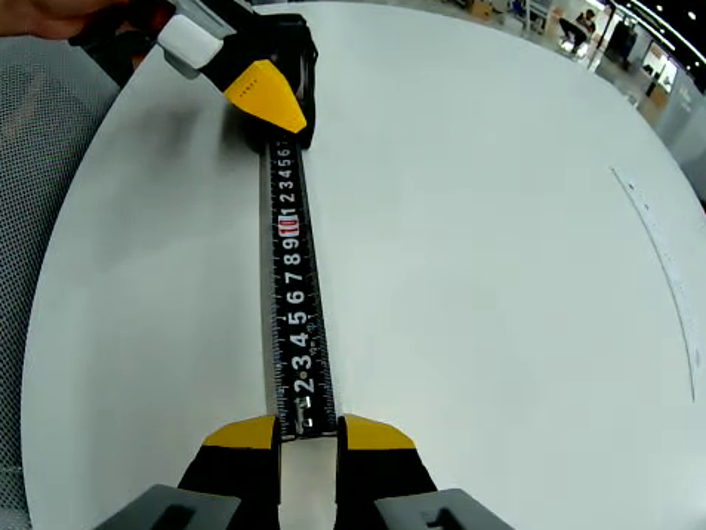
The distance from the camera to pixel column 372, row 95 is 10.2 in.
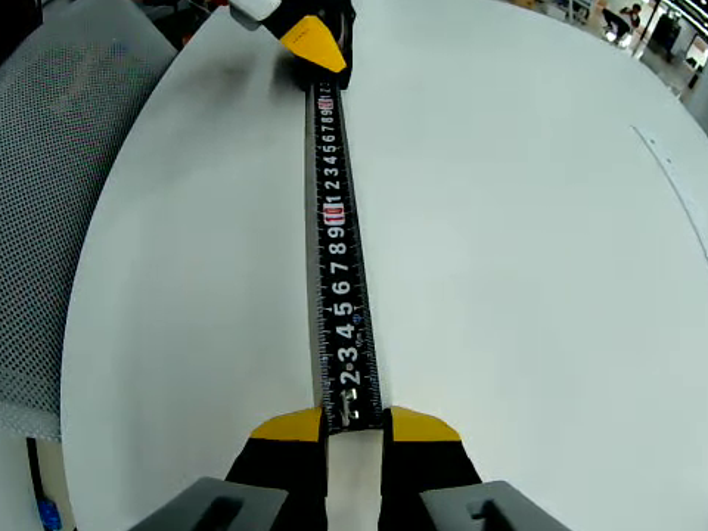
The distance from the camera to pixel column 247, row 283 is 6.0 in.
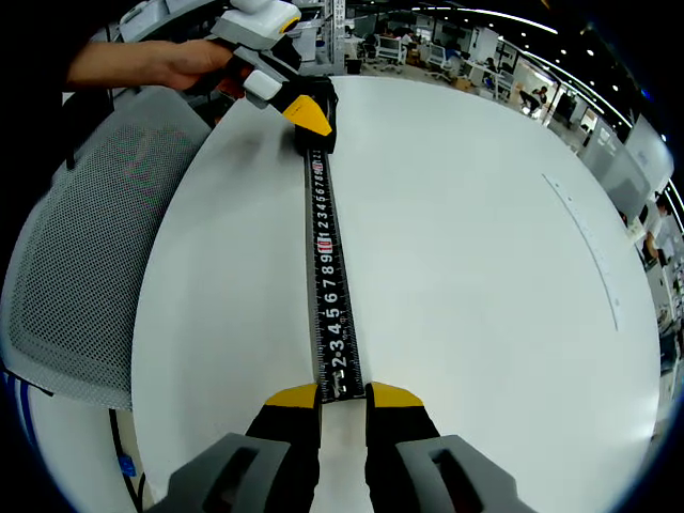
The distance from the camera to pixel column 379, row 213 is 7.4 in.
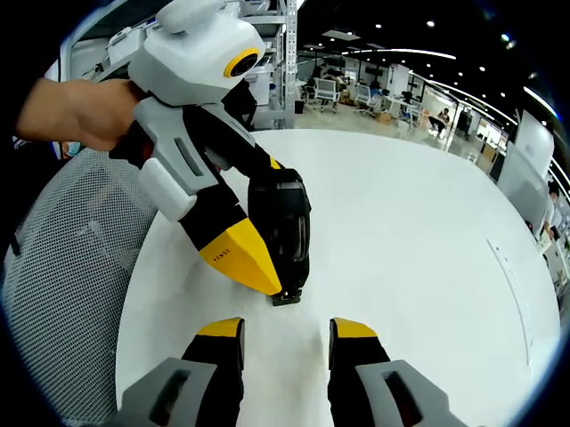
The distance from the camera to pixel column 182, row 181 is 2.8 in.
